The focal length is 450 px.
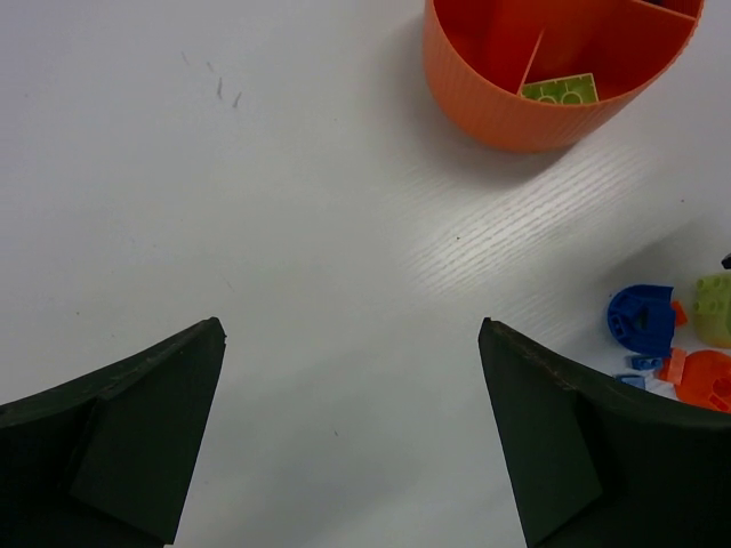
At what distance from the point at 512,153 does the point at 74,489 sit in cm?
32.2

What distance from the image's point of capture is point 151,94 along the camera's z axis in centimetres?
34.9

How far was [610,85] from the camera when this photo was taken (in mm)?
284

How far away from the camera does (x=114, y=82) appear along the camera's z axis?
35.2cm

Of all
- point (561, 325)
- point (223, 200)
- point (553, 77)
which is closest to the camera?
point (553, 77)

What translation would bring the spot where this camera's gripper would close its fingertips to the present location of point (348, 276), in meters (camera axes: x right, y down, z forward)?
(-0.008, -0.017, 0.177)

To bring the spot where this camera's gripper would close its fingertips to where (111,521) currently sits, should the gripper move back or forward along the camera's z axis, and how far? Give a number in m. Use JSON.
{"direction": "back", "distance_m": 0.063}

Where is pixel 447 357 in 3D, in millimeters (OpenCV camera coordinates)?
(55, 59, 317)

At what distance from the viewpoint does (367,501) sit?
31.0 cm

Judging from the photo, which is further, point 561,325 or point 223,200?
point 223,200

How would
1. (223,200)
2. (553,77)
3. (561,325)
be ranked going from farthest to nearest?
1. (223,200)
2. (561,325)
3. (553,77)

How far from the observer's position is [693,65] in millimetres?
327

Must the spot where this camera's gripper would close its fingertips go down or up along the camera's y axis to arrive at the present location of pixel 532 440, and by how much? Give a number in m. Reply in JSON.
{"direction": "down", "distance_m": 0.020}

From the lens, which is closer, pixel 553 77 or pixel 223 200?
pixel 553 77

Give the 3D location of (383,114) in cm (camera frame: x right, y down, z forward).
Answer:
(1.0, -12.0, 33.7)

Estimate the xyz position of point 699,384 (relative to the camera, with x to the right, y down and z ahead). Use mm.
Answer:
(224, 75, 301)

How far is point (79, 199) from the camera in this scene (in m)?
0.344

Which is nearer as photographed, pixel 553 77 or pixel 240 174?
pixel 553 77

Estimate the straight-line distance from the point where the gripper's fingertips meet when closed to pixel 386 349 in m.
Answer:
0.175

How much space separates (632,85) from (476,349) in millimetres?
193

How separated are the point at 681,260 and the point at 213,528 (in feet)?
1.254

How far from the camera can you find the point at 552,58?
0.271m

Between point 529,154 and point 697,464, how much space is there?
0.308 metres

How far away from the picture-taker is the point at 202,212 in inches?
13.27

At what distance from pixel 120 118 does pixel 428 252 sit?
263 millimetres

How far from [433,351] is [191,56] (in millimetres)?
295

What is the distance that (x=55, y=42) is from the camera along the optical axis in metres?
0.358
